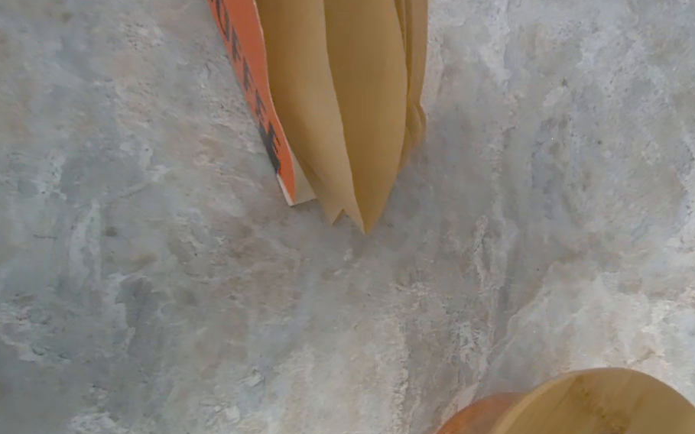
Q: Tell me how far into the scene the spot at (x=511, y=302) sits, measured from the camera. Use mm.
A: 257
Q: Tell me how far into the scene the spot at (x=224, y=266) sits, measured from the camera. Use mm.
A: 252
Q: Tell me how far into the scene the spot at (x=628, y=325) sits, measured from the camera. Use mm.
A: 258
Q: Tell me how far into the scene the spot at (x=381, y=343) sits, measured from the camera. Use mm.
A: 246
Q: Tell me how far into the scene the spot at (x=355, y=433) sits, measured from the camera. Use mm.
A: 232
Q: Tell me how far into the scene the spot at (x=89, y=22) sits, measured from the camera. Use mm.
A: 283
Q: What distance separates the spot at (x=310, y=241) from the camera? Use mm.
A: 259
